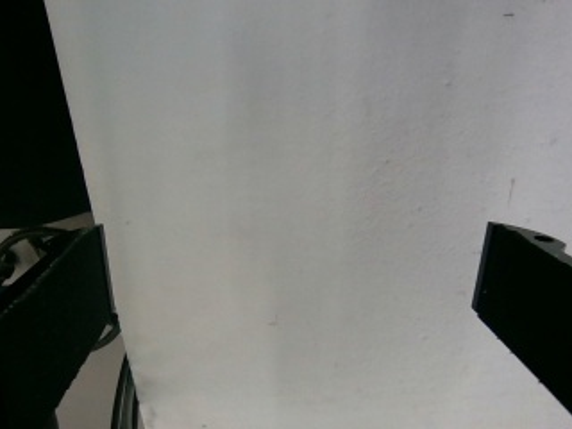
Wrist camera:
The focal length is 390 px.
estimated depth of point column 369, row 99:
21 cm
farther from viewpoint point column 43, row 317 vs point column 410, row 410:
point column 410, row 410
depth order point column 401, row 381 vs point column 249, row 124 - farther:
point column 401, row 381
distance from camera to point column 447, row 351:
26 cm
